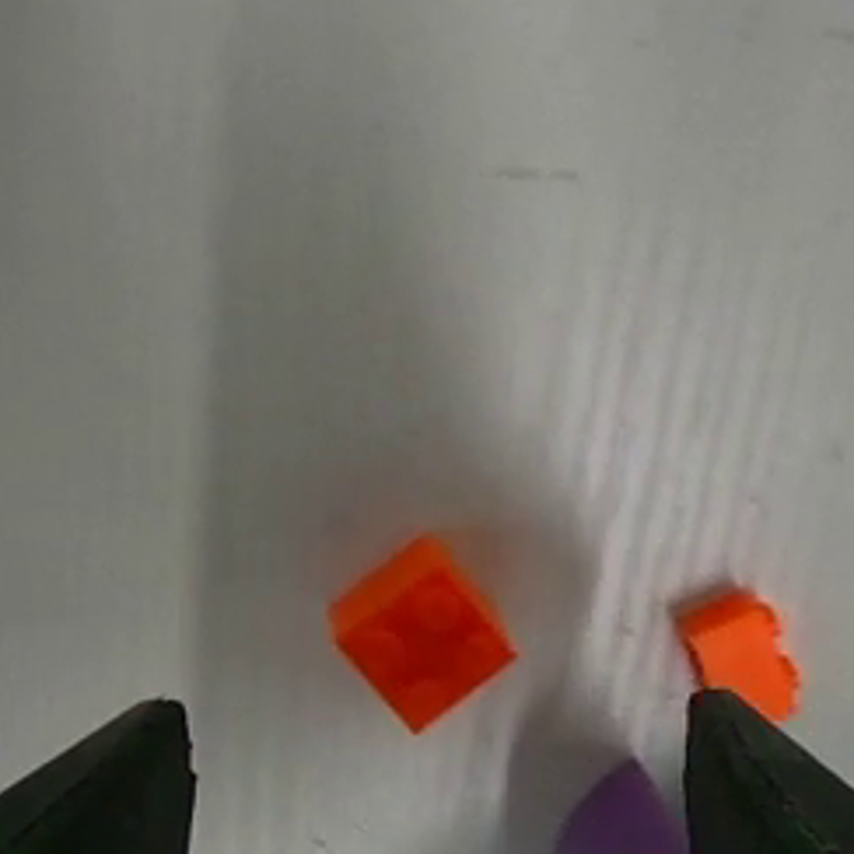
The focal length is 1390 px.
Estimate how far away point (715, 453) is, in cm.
17.3
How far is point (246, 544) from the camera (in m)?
0.166
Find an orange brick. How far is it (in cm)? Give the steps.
Pixel: (421, 635)
Edge pixels: (373, 571), (467, 693)
Span in the image = sqrt((467 - 373)**2 + (693 - 571)**2) = 154 px
Actual span ~ 1.8 cm
Distance from the camera = focal length * actual span / span in the image = 1390 * 1.8 / 154 = 16.2 cm
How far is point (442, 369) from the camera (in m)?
0.164
